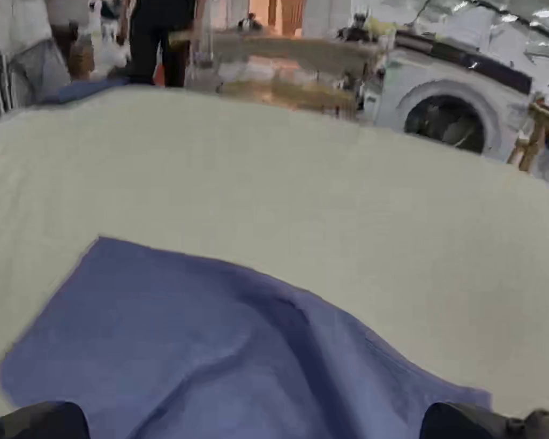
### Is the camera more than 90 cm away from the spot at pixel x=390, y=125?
yes

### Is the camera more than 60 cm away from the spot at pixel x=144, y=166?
no

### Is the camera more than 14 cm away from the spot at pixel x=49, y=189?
yes

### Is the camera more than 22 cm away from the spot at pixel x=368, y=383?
no

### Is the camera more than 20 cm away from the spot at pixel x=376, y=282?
yes

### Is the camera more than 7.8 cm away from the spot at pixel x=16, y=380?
yes

